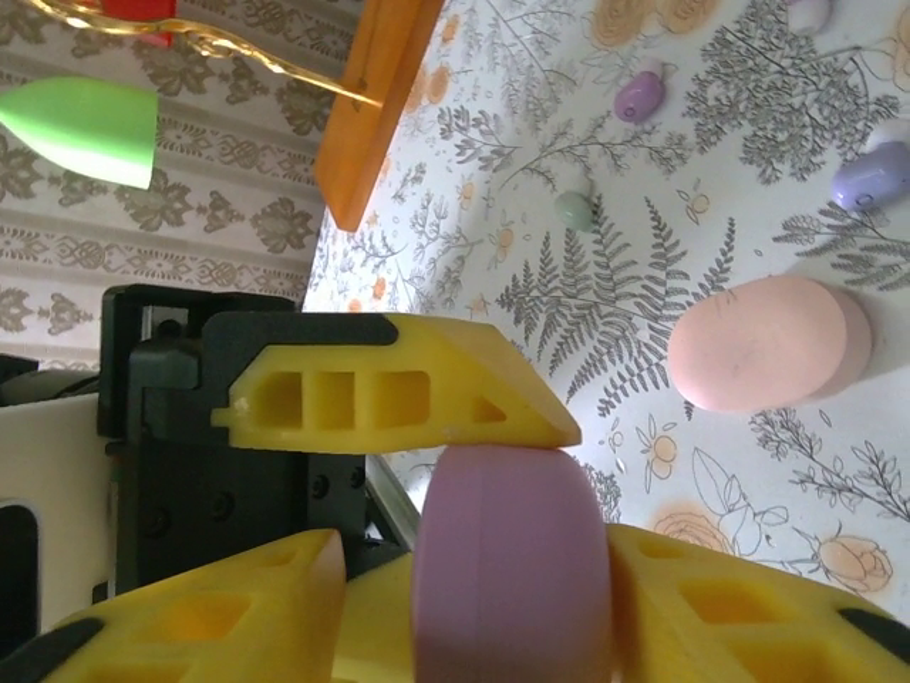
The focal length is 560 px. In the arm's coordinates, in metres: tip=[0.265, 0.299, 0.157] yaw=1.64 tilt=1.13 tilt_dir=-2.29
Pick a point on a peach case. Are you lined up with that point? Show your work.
Peach case: pixel (767, 342)
Going straight down, the gripper lands at: (848, 513)
Gap right in the image ≈ -0.002 m
Gap up in the image ≈ 0.052 m
Image right, in the arm's axes = (cos(yaw), sin(yaw)) = (cos(1.64), sin(1.64)) = (-0.069, 0.998)
Image up, in the arm's axes = (-sin(yaw), cos(yaw)) = (-0.998, -0.069)
Move = gap right * image right + gap up * image up = -0.002 * (-0.069, 0.998) + 0.052 * (-0.998, -0.069) = (-0.052, -0.006) m
Target = tip + move = (0.265, 0.299) + (-0.052, -0.006) = (0.213, 0.293) m
Distance to move = sqrt((-0.052)^2 + (-0.006)^2) = 0.052 m
Lined up (within 0.02 m)? 0.052 >= 0.02, so no
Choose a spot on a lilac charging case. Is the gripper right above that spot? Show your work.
Lilac charging case: pixel (512, 534)
Going straight down, the gripper lands at: (848, 513)
Gap right in the image ≈ 0.019 m (as if seen from straight overhead; perspective puts the point's pixel left of the landing spot)
Gap up in the image ≈ 0.005 m (as if seen from straight overhead; perspective puts the point's pixel below the landing spot)
Image right, in the arm's axes = (cos(yaw), sin(yaw)) = (cos(1.64), sin(1.64)) = (-0.069, 0.998)
Image up, in the arm's axes = (-sin(yaw), cos(yaw)) = (-0.998, -0.069)
Move = gap right * image right + gap up * image up = 0.019 * (-0.069, 0.998) + 0.005 * (-0.998, -0.069) = (-0.006, 0.019) m
Target = tip + move = (0.265, 0.299) + (-0.006, 0.019) = (0.259, 0.318) m
Distance to move = sqrt((-0.006)^2 + 0.019^2) = 0.01992 m
Lined up (within 0.02 m)? 0.01992 < 0.02, so yes
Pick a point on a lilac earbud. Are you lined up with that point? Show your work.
Lilac earbud: pixel (875, 178)
Going straight down, the gripper lands at: (848, 513)
Gap right in the image ≈ 0.031 m
Gap up in the image ≈ 0.095 m
Image right, in the arm's axes = (cos(yaw), sin(yaw)) = (cos(1.64), sin(1.64)) = (-0.069, 0.998)
Image up, in the arm's axes = (-sin(yaw), cos(yaw)) = (-0.998, -0.069)
Move = gap right * image right + gap up * image up = 0.031 * (-0.069, 0.998) + 0.095 * (-0.998, -0.069) = (-0.097, 0.024) m
Target = tip + move = (0.265, 0.299) + (-0.097, 0.024) = (0.168, 0.323) m
Distance to move = sqrt((-0.097)^2 + 0.024^2) = 0.100 m
Lined up (within 0.02 m)? 0.100 >= 0.02, so no
